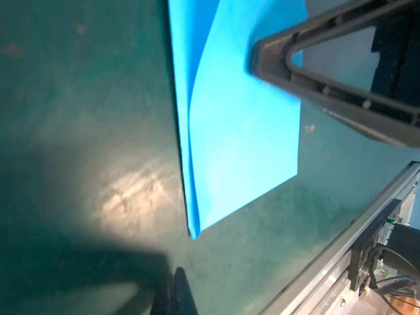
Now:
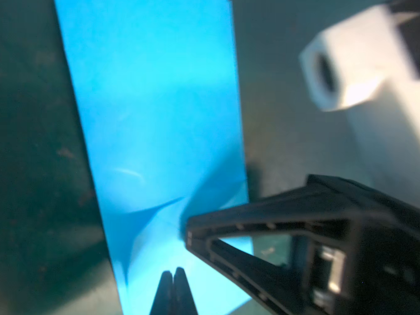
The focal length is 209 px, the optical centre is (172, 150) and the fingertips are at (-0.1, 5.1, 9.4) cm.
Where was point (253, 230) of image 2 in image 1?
[357, 17]
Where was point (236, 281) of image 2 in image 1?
[325, 99]
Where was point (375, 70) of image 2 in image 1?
out of view
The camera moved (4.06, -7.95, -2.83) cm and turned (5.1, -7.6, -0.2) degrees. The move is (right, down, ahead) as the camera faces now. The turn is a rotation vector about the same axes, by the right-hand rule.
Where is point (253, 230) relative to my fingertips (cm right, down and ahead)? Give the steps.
In image 1: (357, 17)
Lens distortion: small
Without the rotation = (357, 17) rotated by (-5.1, 7.6, 0.2) degrees = (401, 27)
Parallax in y = 27 - 230 = -203 px
Pixels from centre = 27 - 150 = -123 px
Depth = (focal length * move down - pixels from centre * move ahead) / parallax = (209 * (-7.95) - (-123) * (-2.83)) / (-203) = (-1661.55 - 348.09) / (-203) = -2009.64 / (-203) = 9.9 cm
Right of the camera ~ 3.8 cm
Down from the camera ~ 3.5 cm
From the fingertips = (right, down, depth) - fingertips = (3.8, 3.5, 9.9) - (-0.1, 5.1, 9.4) = (3.9, -1.6, 0.5) cm
Between the fingers? maybe
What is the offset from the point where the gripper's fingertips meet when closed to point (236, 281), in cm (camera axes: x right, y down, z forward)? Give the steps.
In image 1: (325, 99)
Lens distortion: small
Without the rotation = (325, 99) rotated by (-5.1, 7.6, 0.2) degrees = (369, 114)
Parallax in y = 114 - 281 = -167 px
Pixels from centre = 114 - 150 = -36 px
Depth = (focal length * move down - pixels from centre * move ahead) / parallax = (209 * (-7.95) - (-36) * (-2.83)) / (-167) = (-1661.55 - 101.88) / (-167) = -1763.43 / (-167) = 10.6 cm
Right of the camera ~ 3.2 cm
Down from the camera ~ 6.2 cm
From the fingertips = (right, down, depth) - fingertips = (3.2, 6.2, 10.6) - (-0.1, 5.1, 9.4) = (3.3, 1.1, 1.2) cm
Between the fingers? maybe
